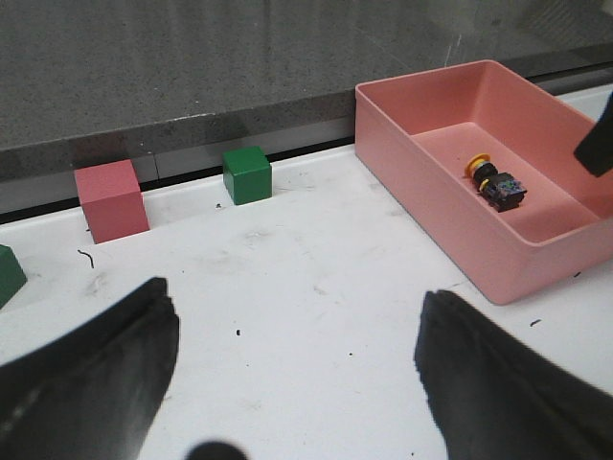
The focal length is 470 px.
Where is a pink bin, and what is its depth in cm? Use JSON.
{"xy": [422, 124], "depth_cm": 70.3}
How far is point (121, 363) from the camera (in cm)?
8.5
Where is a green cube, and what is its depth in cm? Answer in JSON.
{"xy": [247, 172], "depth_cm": 54.8}
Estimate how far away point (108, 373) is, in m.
0.081
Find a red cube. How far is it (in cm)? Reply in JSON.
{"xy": [109, 189], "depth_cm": 49.2}
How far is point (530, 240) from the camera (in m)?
0.551
